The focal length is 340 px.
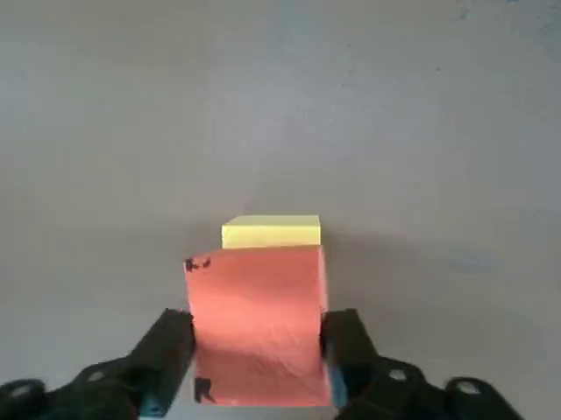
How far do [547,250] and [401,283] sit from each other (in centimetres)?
11.1

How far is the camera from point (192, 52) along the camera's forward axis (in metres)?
0.253

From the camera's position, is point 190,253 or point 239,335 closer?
point 239,335

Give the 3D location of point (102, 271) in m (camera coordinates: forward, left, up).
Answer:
(0.278, 0.148, -0.048)

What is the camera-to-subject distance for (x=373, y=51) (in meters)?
0.246

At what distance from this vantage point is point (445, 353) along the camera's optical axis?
0.882 feet

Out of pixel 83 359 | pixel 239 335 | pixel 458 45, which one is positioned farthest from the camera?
pixel 83 359

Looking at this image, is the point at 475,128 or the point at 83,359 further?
the point at 83,359

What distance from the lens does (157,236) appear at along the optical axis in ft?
0.890

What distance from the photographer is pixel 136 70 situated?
0.257 metres

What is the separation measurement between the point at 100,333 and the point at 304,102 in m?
0.253

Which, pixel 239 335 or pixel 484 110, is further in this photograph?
pixel 484 110

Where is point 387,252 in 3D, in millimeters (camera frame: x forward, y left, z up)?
(262, -80, -30)

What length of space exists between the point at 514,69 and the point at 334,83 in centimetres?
12.9

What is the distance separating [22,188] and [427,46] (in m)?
0.334

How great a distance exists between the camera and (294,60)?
9.83 inches

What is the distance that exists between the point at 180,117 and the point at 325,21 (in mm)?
129

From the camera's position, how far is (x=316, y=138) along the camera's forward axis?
255mm

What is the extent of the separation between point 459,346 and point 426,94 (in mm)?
198

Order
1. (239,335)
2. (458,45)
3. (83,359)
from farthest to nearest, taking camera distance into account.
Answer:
(83,359) → (458,45) → (239,335)

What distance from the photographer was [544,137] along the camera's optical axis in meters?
0.246

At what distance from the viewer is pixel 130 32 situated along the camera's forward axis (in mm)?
254

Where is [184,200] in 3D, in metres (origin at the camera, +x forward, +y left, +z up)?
(0.267, 0.078, 0.010)
